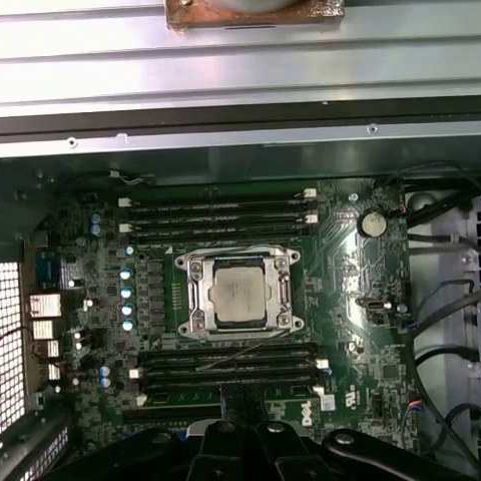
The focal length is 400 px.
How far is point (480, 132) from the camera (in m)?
0.18
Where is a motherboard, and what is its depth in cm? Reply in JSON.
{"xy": [268, 285], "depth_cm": 32.2}
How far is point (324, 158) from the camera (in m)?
0.27
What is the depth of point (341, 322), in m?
0.33
